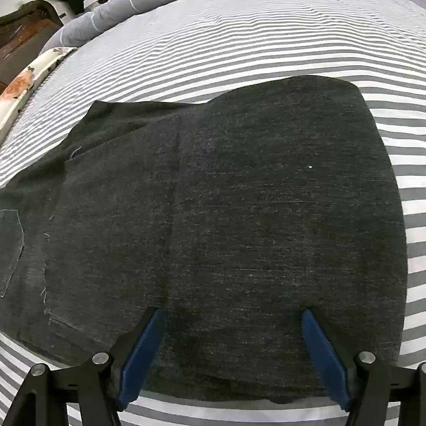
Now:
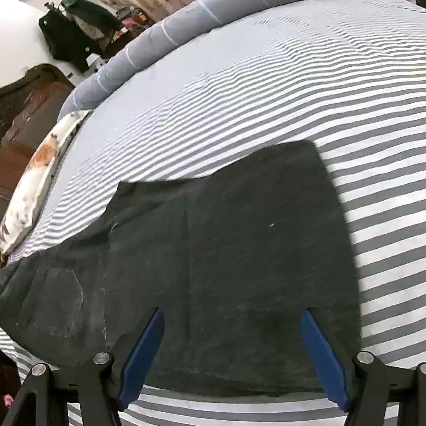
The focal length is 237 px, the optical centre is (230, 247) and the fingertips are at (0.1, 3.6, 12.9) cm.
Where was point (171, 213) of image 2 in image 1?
[156, 136]
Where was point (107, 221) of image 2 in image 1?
[68, 147]
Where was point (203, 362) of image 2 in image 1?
[187, 352]
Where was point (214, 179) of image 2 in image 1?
[228, 100]
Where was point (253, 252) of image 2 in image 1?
[281, 198]
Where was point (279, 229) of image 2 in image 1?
[318, 175]
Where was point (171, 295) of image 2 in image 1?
[142, 250]
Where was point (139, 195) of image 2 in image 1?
[115, 118]
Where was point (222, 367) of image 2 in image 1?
[216, 361]
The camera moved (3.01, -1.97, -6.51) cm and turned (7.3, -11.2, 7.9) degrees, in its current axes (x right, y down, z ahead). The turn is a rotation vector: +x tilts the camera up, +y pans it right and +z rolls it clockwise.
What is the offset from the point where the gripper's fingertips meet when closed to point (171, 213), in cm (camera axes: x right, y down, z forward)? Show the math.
Same point in image 1: (156, 136)
Lens distortion: too large to triangulate
Estimated depth ≈ 25.0 cm
Right of the camera ≈ -6.5 cm
Down from the camera ≈ -3.8 cm
Offset = (right, down, depth) - fingertips = (-6.5, -3.8, 25.0) - (0.1, 3.6, 12.9) = (-6.6, -7.4, 12.1) cm
Between the fingers? no
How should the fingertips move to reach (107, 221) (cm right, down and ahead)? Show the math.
Same point in image 1: (68, 147)
Lens distortion: too large to triangulate
Estimated depth ≈ 30.0 cm
Right of the camera ≈ -17.4 cm
Down from the camera ≈ -3.7 cm
Offset = (right, down, depth) - fingertips = (-17.4, -3.7, 30.0) - (0.1, 3.6, 12.9) = (-17.5, -7.3, 17.1) cm
Between the fingers? no
